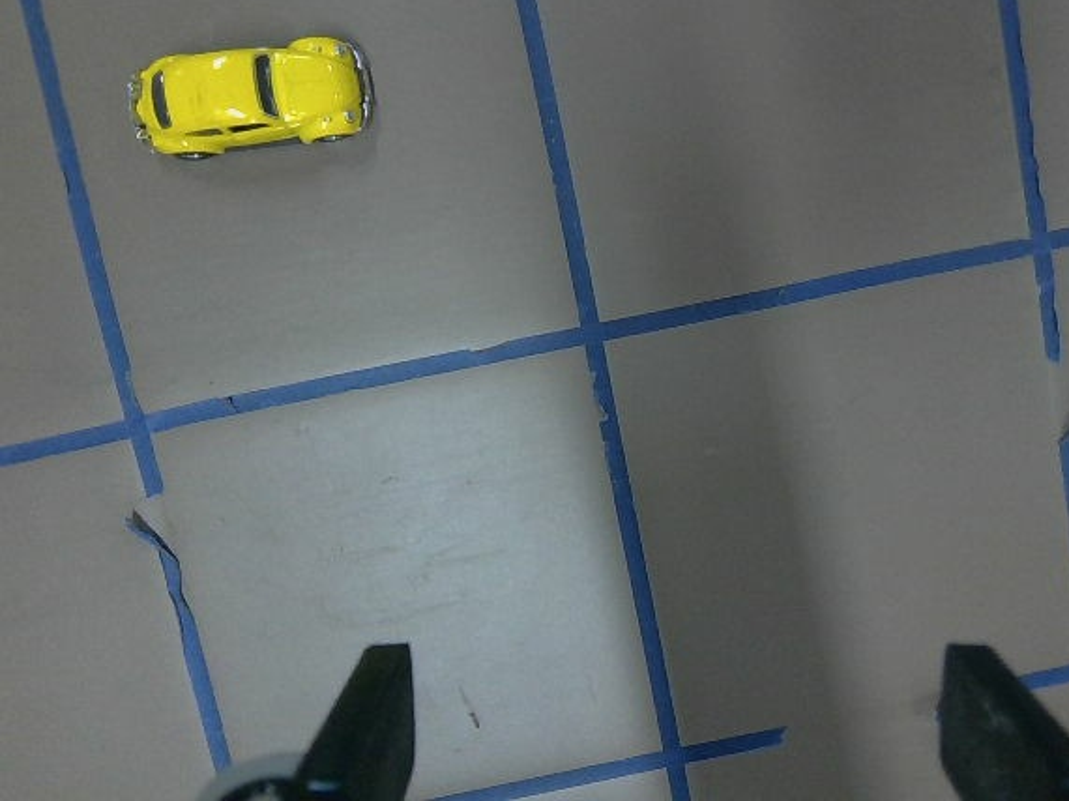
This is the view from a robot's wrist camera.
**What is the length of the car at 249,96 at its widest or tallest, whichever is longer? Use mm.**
The longest side of the car at 249,96 is approximately 116 millimeters.

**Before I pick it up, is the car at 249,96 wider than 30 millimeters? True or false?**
True

